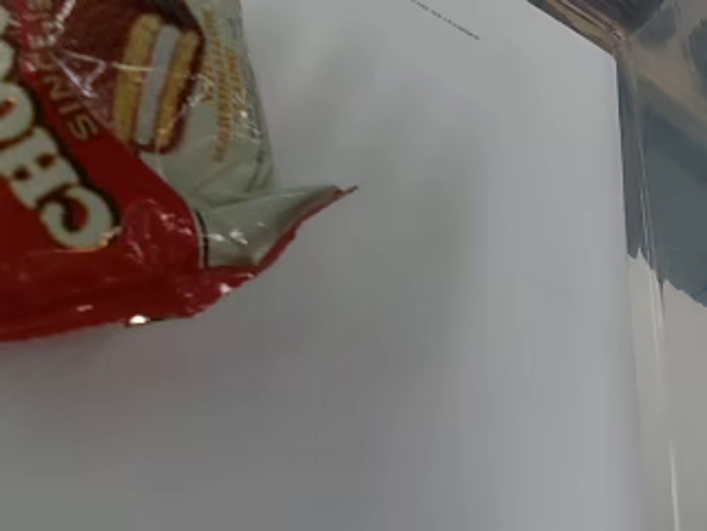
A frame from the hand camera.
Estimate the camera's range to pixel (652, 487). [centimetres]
39.7 centimetres
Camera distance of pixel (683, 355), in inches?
18.7 inches
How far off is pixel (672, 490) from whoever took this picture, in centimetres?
40.3 centimetres
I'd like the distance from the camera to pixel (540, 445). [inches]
14.6 inches
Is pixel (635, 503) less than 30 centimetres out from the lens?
no
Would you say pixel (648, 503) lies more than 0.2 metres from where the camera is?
yes
